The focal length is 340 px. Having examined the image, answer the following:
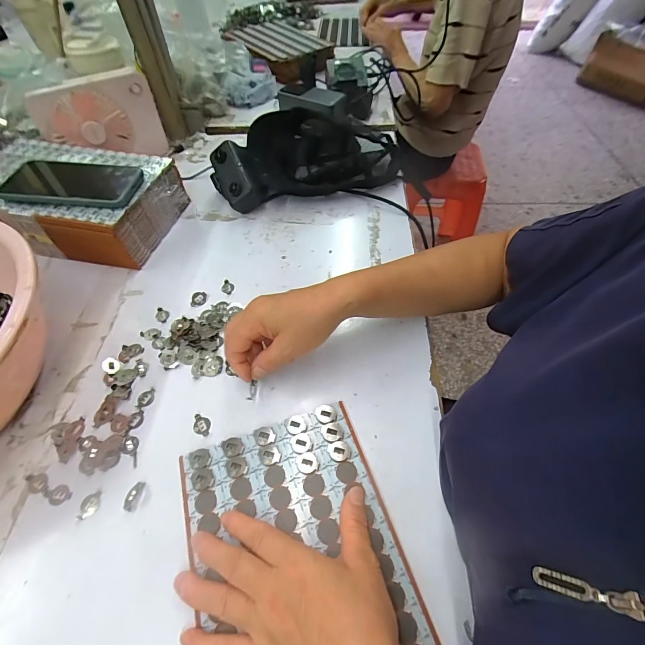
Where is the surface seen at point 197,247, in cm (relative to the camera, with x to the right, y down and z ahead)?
(-17.4, -10.4, 47.8)

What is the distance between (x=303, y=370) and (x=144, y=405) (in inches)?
6.43

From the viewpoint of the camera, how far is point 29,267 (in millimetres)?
319

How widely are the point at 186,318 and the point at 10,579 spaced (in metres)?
0.261

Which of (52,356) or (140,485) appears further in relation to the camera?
(52,356)

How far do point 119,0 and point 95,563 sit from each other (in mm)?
712

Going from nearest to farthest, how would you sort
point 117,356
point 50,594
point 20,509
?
point 50,594
point 20,509
point 117,356

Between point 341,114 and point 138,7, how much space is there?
1.129ft

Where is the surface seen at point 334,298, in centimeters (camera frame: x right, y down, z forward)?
(1.1, -2.1, 30.7)

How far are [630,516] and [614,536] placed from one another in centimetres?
1.1

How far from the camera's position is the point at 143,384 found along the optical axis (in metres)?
0.359

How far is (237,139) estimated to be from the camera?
0.686 metres

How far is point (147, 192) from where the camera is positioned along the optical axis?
447 millimetres

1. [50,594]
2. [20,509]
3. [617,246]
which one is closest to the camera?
[617,246]

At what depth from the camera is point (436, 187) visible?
107.7 centimetres

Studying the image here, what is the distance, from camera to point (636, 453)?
162 mm

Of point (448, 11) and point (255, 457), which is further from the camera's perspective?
point (448, 11)

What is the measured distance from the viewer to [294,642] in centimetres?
20.7

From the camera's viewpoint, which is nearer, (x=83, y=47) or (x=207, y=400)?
(x=207, y=400)

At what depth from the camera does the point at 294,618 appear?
0.213 meters

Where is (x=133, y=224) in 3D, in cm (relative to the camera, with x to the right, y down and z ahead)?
(-24.0, -12.5, 43.8)

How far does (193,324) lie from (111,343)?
92 millimetres

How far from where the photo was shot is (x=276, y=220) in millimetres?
511
